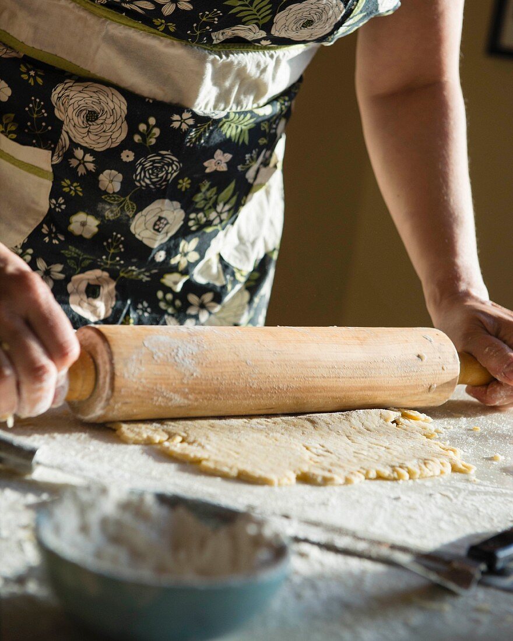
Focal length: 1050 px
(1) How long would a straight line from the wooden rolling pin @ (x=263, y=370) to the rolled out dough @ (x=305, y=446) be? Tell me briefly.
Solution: I'd say 7.0 cm.
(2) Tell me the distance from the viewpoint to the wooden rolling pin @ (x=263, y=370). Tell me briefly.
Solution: I'd say 74.4 cm.
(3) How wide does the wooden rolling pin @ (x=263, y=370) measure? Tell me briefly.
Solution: I'd put it at 5.9 cm.
